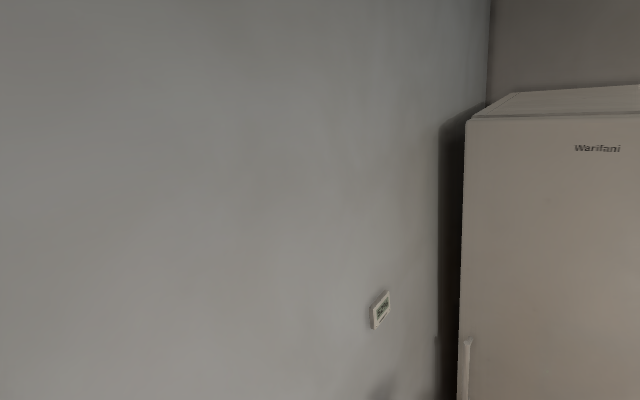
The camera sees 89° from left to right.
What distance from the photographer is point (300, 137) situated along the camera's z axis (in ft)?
1.813

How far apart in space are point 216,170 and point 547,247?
0.926 m

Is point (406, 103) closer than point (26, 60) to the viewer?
No

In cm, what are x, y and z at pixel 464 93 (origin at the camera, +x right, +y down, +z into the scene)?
(54.2, -39.9, 122.2)

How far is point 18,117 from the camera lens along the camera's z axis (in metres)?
0.277

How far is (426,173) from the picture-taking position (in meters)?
1.025

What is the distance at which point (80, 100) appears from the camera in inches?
12.15

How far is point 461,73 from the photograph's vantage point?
1.165m

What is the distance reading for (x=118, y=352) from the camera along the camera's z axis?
0.365 meters

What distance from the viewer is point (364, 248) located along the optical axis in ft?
2.542

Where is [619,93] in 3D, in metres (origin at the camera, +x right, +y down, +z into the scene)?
(0.930, -0.331, 1.012)

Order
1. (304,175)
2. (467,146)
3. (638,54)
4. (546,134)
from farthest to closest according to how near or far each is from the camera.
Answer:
(638,54) → (467,146) → (546,134) → (304,175)

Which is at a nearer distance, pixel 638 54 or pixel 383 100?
pixel 383 100

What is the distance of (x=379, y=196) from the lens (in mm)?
800

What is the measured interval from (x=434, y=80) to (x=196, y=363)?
942mm

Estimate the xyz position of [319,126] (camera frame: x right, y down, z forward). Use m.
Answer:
(-0.001, -0.133, 0.588)

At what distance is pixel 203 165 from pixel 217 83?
107 mm

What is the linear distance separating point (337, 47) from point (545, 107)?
711 millimetres

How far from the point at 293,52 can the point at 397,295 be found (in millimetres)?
739

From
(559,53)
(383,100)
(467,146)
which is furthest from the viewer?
(559,53)

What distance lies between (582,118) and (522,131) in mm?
123

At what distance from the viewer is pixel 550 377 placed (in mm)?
1040

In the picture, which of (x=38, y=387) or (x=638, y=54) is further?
(x=638, y=54)
